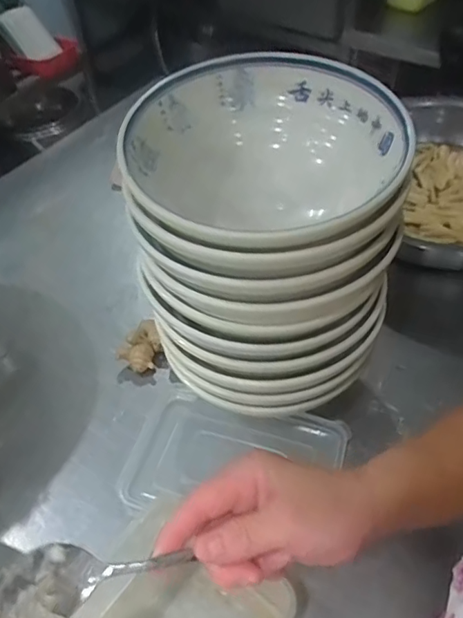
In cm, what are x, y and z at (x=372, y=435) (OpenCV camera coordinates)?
(15.0, 13.5, 57.1)

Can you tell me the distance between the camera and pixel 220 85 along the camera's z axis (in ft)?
1.496

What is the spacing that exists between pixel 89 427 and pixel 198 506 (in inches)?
12.44

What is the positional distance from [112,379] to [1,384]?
0.134 m

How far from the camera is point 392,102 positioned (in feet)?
1.313

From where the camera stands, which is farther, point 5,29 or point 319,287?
point 5,29

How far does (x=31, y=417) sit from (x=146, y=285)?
0.277 meters

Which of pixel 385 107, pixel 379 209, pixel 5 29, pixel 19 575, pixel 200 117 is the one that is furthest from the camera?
pixel 5 29

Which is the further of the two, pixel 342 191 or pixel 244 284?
pixel 342 191

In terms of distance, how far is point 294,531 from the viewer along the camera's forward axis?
0.294 meters

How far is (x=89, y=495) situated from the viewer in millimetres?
532

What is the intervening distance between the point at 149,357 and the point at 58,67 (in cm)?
138.0

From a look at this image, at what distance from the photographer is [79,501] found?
1.734ft

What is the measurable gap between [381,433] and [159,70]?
2025mm

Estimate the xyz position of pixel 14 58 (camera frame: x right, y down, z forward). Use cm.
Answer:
(-69.9, -80.5, 171.9)

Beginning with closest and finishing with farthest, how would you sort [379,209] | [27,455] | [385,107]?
1. [379,209]
2. [385,107]
3. [27,455]

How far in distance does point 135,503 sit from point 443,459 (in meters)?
0.306

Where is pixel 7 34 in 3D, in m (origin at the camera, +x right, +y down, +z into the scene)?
(-0.694, -0.847, 1.654)

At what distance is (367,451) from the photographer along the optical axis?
1.845 ft

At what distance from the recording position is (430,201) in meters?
0.783

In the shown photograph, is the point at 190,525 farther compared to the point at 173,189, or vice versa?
the point at 173,189

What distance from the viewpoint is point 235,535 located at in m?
0.299

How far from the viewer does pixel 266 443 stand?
1.843 feet
